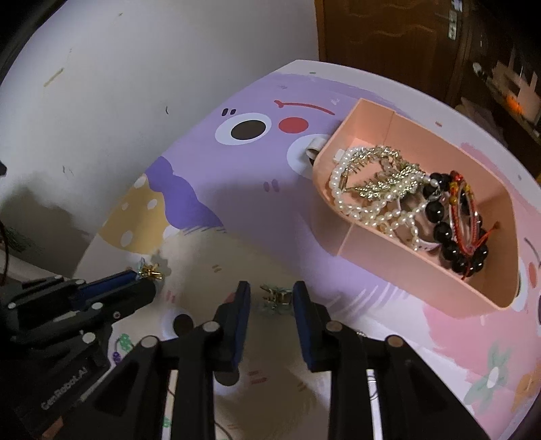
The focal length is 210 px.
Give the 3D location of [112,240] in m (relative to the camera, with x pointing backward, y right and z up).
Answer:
(-0.172, -0.167, -0.008)

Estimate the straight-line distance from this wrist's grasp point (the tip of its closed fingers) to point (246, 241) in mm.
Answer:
42

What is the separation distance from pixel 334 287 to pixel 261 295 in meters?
0.049

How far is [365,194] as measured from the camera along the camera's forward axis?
136mm

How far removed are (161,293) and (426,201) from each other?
0.204m

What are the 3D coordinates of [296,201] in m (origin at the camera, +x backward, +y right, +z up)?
(-0.162, 0.020, 0.025)

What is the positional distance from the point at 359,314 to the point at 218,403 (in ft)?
0.370

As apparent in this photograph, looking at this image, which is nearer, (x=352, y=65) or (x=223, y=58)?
(x=223, y=58)

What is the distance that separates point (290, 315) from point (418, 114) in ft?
1.042

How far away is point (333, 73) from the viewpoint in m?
0.278

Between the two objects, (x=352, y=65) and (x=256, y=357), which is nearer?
(x=256, y=357)

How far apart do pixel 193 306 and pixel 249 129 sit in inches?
7.53

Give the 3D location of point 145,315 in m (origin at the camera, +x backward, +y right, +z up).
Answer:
(-0.133, -0.100, -0.066)

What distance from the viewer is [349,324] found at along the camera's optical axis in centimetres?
11.6

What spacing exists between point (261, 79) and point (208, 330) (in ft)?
1.232

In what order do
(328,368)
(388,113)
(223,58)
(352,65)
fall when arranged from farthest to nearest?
(352,65)
(223,58)
(388,113)
(328,368)

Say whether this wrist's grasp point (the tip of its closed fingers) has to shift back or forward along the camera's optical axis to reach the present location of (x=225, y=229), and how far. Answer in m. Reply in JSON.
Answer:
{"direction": "forward", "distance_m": 0.029}

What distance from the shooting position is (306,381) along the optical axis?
0.339 feet

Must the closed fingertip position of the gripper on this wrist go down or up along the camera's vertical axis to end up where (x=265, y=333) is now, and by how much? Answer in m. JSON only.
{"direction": "down", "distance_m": 0.027}

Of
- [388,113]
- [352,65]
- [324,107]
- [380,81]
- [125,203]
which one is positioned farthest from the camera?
[352,65]

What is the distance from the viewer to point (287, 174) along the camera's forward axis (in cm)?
17.6

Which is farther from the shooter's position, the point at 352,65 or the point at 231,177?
the point at 352,65

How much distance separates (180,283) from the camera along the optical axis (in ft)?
0.468

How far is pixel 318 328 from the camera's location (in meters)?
0.077

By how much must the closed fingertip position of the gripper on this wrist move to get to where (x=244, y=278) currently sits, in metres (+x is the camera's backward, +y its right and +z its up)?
(-0.010, -0.019, 0.006)

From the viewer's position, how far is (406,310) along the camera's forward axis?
113 millimetres

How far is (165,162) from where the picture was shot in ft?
0.692
